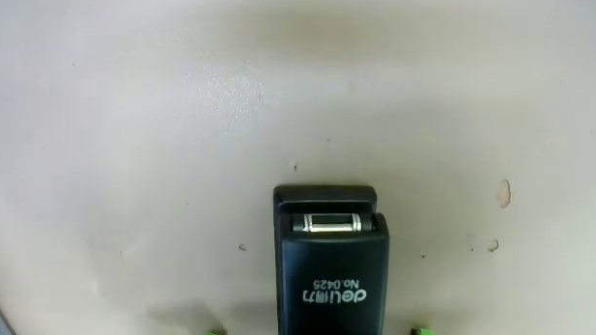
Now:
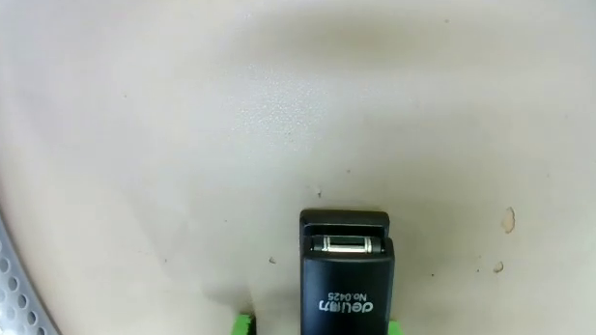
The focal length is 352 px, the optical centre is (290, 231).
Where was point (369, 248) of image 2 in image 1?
[358, 226]
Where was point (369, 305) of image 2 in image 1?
[362, 293]
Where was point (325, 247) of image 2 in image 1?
[306, 227]
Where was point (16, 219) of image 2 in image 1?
out of view
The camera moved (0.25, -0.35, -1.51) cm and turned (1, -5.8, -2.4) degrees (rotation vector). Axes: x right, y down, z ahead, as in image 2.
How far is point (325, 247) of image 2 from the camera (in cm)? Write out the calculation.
Match in image 1: (306, 227)
Lens distortion: small
With the camera's turn undone = (306, 227) rotated by (-1, 5.8, 2.4) degrees = (342, 235)
Shift in x = 342 - 325 = 17 px
Pixels from centre = 342 - 290 = 52 px
Depth = (focal length * move right - pixels from centre * move ahead) / shift = (352 * 0.25 - 52 * (-1.51)) / 17 = (88 - (-78.52)) / 17 = 166.52 / 17 = 9.8 cm
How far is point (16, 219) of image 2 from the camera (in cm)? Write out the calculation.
Match in image 1: out of view, so can't triangulate
Estimated depth ~ 14.0 cm
